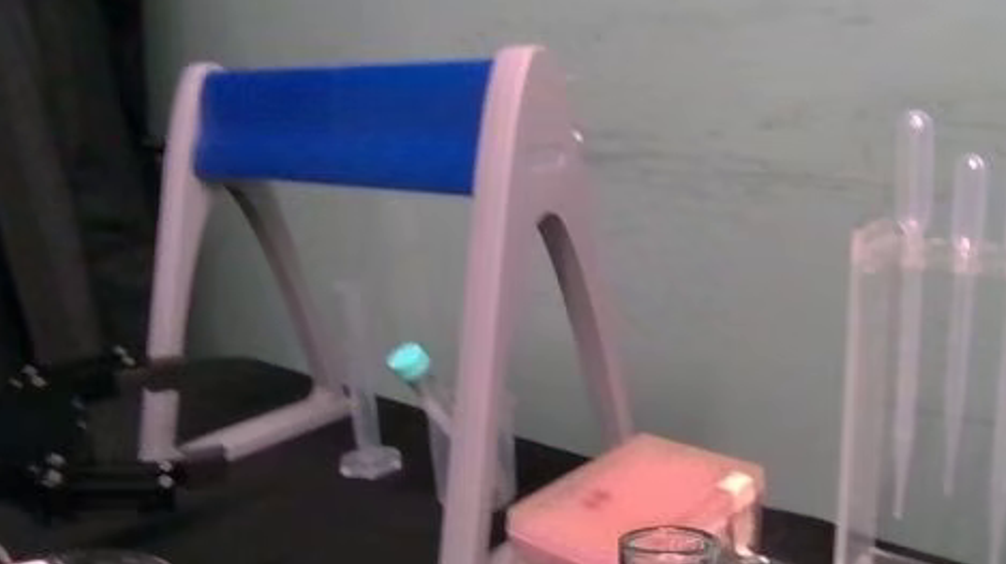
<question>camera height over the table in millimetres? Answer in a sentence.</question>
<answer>It's 261 mm up.</answer>
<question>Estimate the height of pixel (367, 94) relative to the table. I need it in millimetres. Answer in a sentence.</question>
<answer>It's 254 mm up.</answer>
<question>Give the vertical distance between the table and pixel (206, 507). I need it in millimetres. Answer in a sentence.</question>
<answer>Its height is 0 mm.</answer>
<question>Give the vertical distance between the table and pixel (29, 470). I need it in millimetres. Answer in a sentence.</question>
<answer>Its height is 109 mm.</answer>
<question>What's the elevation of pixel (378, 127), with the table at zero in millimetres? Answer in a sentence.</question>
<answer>It's 237 mm up.</answer>
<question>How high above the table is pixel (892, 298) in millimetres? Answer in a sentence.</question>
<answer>Its height is 152 mm.</answer>
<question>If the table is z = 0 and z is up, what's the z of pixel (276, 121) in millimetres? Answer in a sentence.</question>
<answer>It's 240 mm up.</answer>
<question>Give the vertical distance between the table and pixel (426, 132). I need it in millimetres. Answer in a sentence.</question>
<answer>It's 234 mm up.</answer>
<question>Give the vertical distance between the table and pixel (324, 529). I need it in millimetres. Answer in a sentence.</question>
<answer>It's 0 mm up.</answer>
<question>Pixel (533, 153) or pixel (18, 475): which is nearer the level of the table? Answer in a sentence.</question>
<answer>It's pixel (18, 475).</answer>
